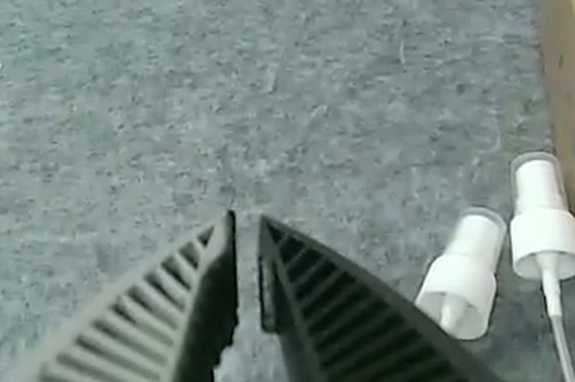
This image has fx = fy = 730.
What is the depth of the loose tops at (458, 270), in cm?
23.6
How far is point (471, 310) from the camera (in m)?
0.236
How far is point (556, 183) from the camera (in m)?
0.262
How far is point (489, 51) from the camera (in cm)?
34.4
